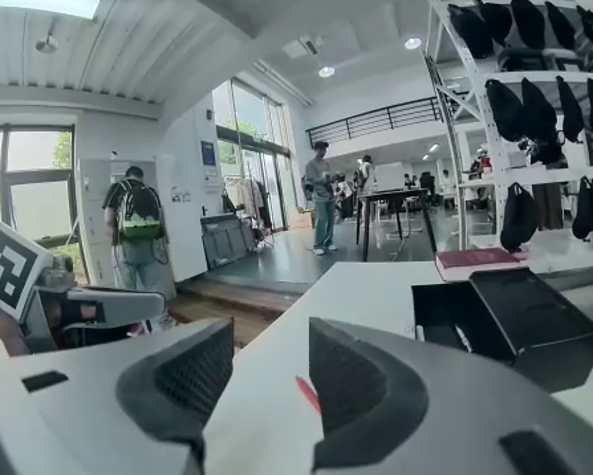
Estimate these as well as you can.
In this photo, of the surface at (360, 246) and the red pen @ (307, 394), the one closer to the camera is the red pen @ (307, 394).
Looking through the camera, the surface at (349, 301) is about 1.6 ft away.
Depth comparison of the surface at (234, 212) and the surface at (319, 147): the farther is the surface at (234, 212).
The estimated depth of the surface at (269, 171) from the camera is 17.2 ft.
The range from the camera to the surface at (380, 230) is 12.5 ft.
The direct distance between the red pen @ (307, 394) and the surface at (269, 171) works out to 17.9 ft.
